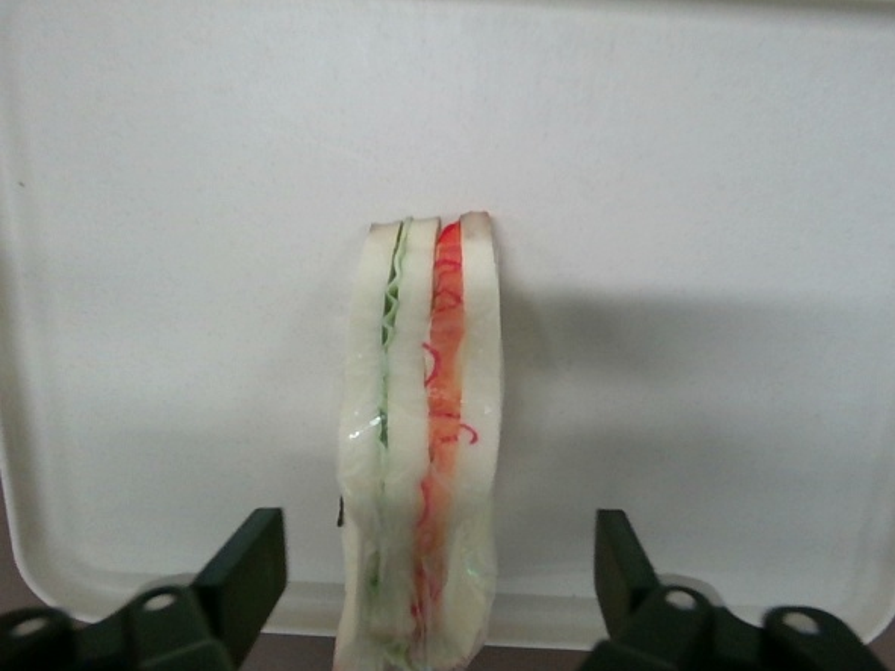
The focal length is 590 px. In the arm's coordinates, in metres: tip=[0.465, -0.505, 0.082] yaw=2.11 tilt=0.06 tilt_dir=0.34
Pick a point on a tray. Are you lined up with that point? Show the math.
Tray: at (727, 190)
Where the gripper would land: (445, 523)
Gap right in the image: about 0.101 m
Gap up in the image: about 0.091 m
Image right, in the arm's axes = (cos(yaw), sin(yaw)) = (cos(2.11), sin(2.11)) = (-0.513, 0.858)
Image up, in the arm's axes = (-sin(yaw), cos(yaw)) = (-0.858, -0.513)
Move = gap right * image right + gap up * image up = 0.101 * (-0.513, 0.858) + 0.091 * (-0.858, -0.513) = (-0.130, 0.040) m
New position = tip + move = (0.465, -0.505) + (-0.130, 0.040) = (0.335, -0.465) m
Distance to move = sqrt((-0.130)^2 + 0.040^2) = 0.136 m
Lined up (within 0.02 m)? 0.136 >= 0.02, so no
